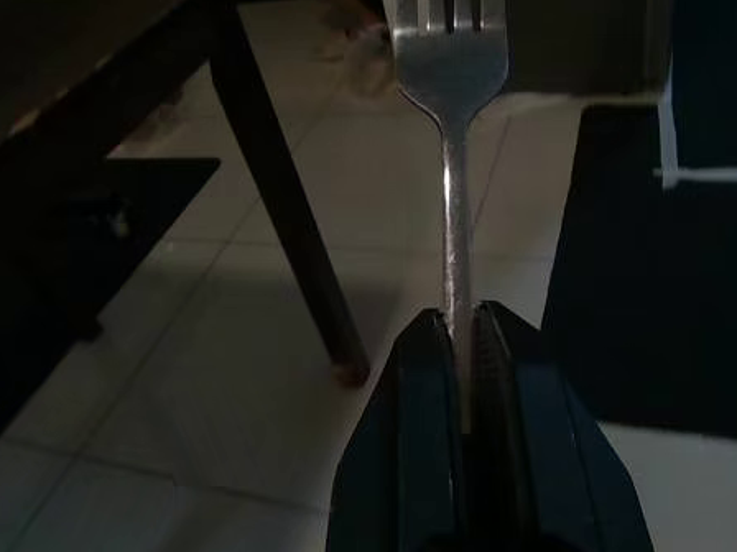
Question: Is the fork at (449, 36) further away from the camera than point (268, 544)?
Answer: No.

